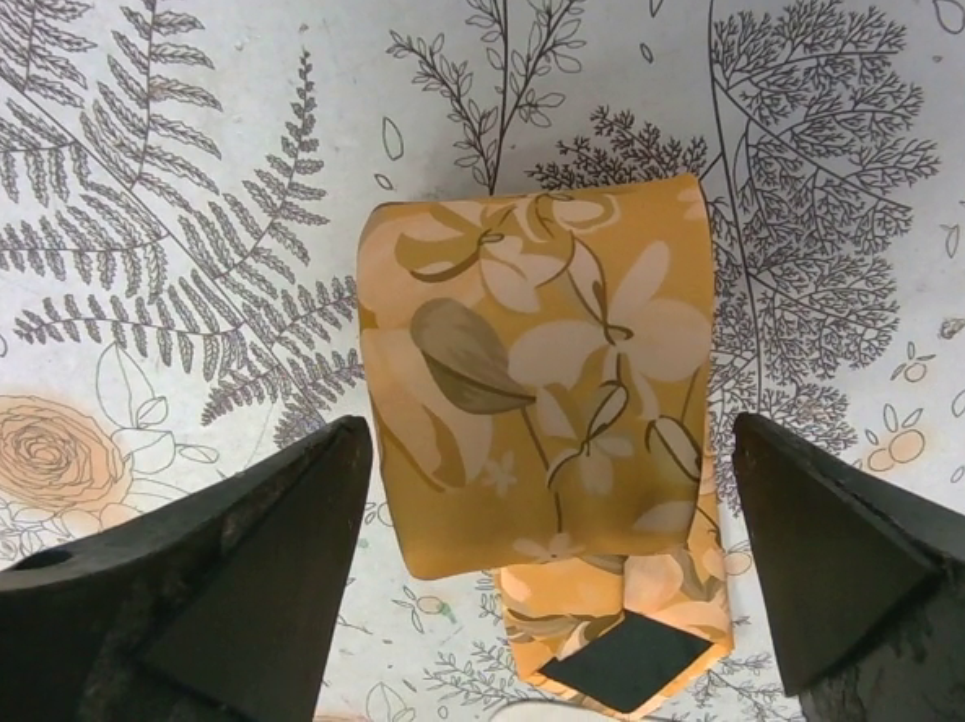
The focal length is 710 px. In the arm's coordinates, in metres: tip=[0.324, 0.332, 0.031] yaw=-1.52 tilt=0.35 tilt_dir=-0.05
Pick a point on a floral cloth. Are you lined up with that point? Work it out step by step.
Floral cloth: at (534, 298)
Going straight down, the gripper lands at: (549, 426)
Error right in the image ≈ -0.002 m
Error up in the image ≈ 0.040 m
Image right, in the arm's axes = (cos(yaw), sin(yaw)) = (cos(-1.52), sin(-1.52)) = (0.051, -0.999)
Image up, in the arm's axes = (-sin(yaw), cos(yaw)) = (0.999, 0.051)
Move = error right × image right + error up × image up = -0.002 × (0.051, -0.999) + 0.040 × (0.999, 0.051) = (0.040, 0.004) m
New position = tip + move = (0.324, 0.332) + (0.040, 0.004) = (0.364, 0.336) m
Length of the move = √(0.040² + 0.004²) = 0.040 m
Lined up (within 0.02 m)? 0.040 ≥ 0.02, so no
